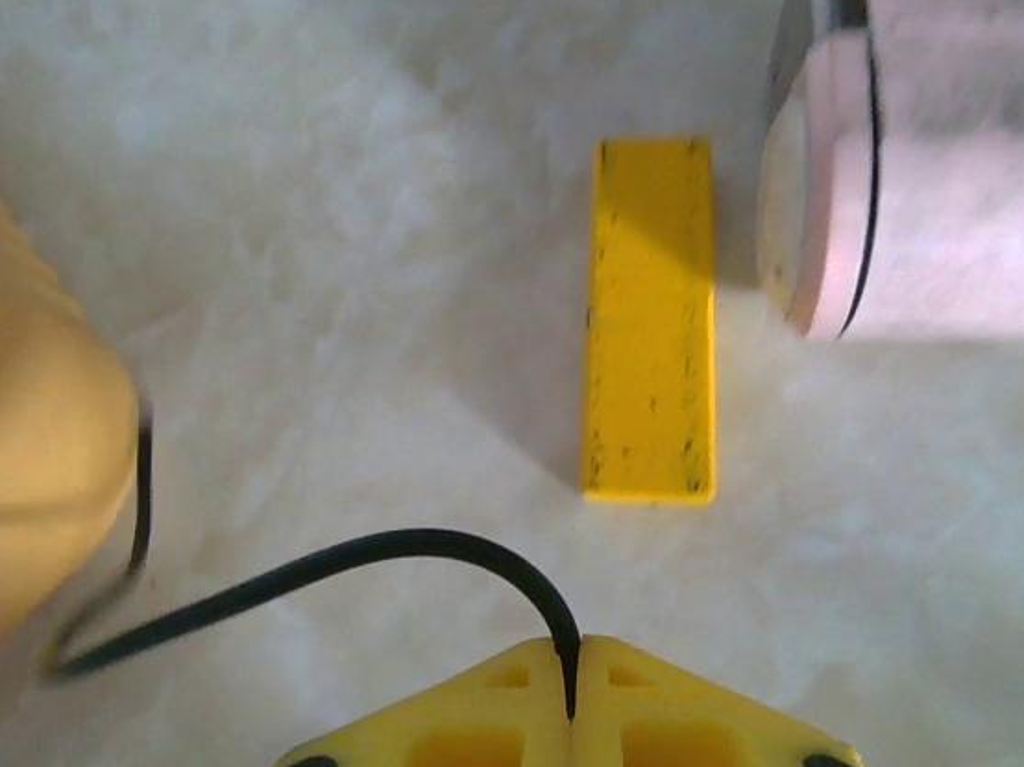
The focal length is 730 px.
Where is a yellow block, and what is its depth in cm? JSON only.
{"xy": [651, 318], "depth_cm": 16.9}
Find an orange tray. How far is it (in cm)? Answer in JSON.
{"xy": [34, 455], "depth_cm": 15.5}
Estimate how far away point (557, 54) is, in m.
0.211
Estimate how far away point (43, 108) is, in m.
0.229
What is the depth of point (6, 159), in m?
0.225
